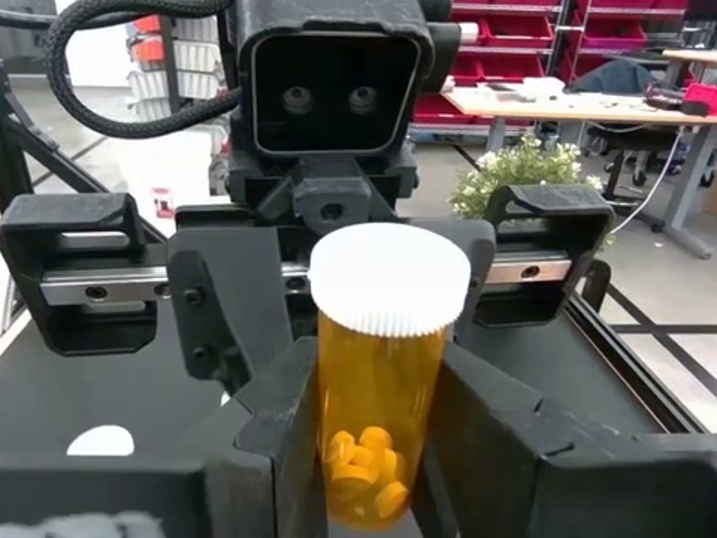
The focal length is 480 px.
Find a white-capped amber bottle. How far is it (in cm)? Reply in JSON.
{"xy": [387, 268], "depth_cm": 7.9}
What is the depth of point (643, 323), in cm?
211.9
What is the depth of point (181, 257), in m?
0.123
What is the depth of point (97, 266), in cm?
14.2
